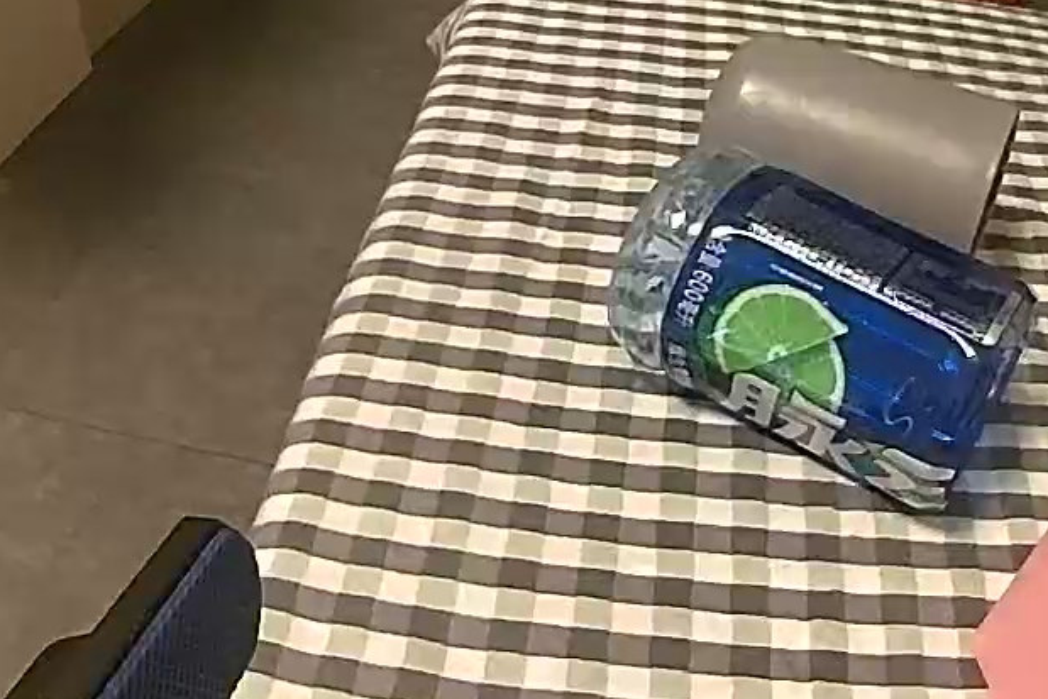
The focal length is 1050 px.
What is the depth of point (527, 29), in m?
0.501
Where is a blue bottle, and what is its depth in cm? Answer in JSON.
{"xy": [840, 329], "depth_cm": 26.8}
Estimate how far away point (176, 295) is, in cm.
105.5
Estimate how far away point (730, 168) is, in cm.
29.6
